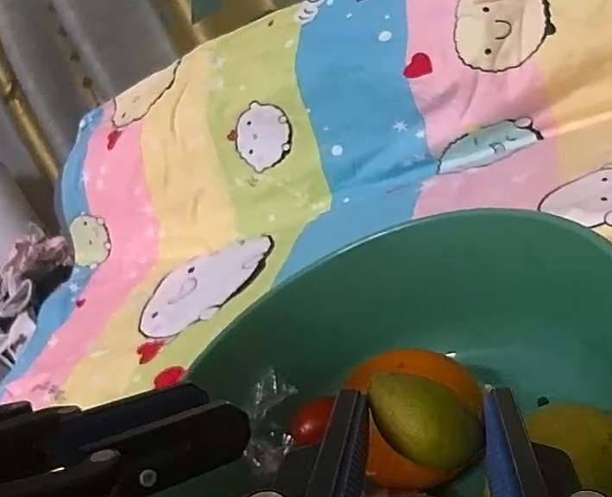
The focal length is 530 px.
Input: The spot at (x=173, y=350) — depth? Answer in a sentence.
Output: I'd say 45 cm.
Input: What's the distance from my viewpoint to the spot at (x=501, y=273)? Tell me briefly.
Output: 22 cm, roughly.
Input: Can you measure the spot at (x=353, y=130) to the spot at (x=501, y=273)? Tell me briefly.
Output: Around 34 cm, point to point.
Input: ok so the spot at (x=542, y=233) and the spot at (x=353, y=130), which one is further away from the camera in this shot
Answer in a sentence.
Output: The spot at (x=353, y=130) lies farther out.
Input: For this image, is the camera closer to the spot at (x=23, y=281) or not, when compared with the spot at (x=507, y=400)?
Output: no
Input: Say the depth of the spot at (x=129, y=291). Answer in a sentence.
Output: The spot at (x=129, y=291) sits about 63 cm away.
Input: how far is the spot at (x=173, y=350) from the spot at (x=507, y=400) in real life
Tell me briefly.
Output: Roughly 38 cm.
